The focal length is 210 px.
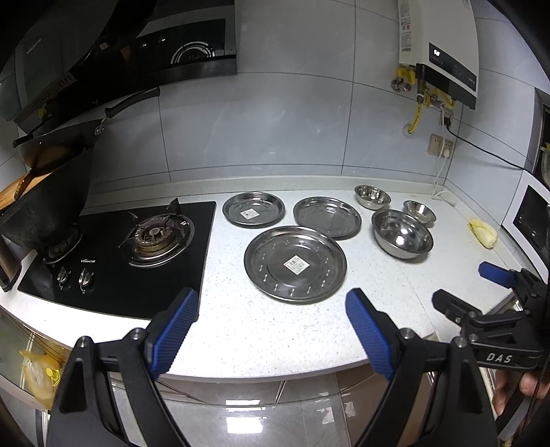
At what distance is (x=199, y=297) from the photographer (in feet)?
1.133

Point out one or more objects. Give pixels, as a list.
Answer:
- black glass gas hob [113,254]

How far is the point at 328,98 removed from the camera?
0.512 m

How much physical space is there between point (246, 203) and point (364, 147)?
43.1cm

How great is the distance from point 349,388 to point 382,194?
2.578 ft

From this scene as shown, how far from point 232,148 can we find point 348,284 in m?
0.482

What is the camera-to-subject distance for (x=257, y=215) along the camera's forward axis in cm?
55.8

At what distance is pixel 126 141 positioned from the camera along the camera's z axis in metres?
0.509

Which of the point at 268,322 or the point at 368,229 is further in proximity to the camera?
the point at 368,229

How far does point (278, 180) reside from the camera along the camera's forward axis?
2.140 ft

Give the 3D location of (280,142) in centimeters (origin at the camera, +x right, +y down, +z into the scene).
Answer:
(2.6, -26.0, 59.0)

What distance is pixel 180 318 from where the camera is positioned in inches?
3.53

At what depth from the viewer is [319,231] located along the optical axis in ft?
1.562

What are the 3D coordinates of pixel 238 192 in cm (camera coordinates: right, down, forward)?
(-10.5, -11.8, 65.8)

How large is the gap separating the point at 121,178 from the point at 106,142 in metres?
0.144

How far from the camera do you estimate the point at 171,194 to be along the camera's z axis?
631 mm

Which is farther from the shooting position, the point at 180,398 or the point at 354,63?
the point at 180,398

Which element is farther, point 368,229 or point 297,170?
point 297,170
